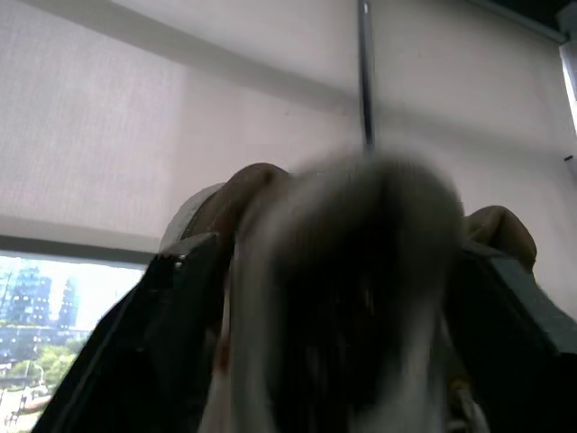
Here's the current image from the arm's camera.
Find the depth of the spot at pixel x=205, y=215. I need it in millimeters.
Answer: 113mm
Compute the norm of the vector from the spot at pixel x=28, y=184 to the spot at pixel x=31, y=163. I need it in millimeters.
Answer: 39mm
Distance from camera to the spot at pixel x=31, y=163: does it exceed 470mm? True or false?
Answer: true
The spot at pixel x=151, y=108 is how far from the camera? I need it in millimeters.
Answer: 756mm
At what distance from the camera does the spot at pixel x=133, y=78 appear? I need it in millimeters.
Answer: 751mm
